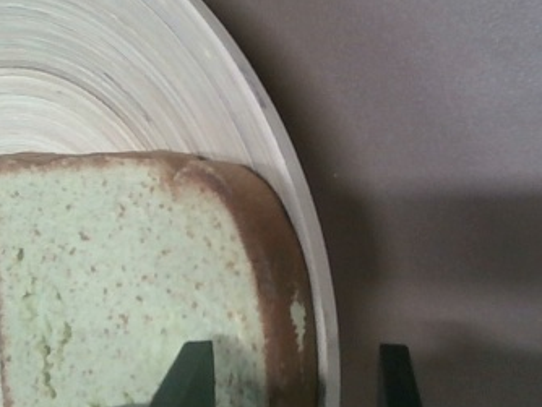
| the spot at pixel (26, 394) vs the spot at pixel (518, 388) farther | the spot at pixel (26, 394) |
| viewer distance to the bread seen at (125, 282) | 0.193 metres |
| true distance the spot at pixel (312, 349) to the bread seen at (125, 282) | 0.061 metres |
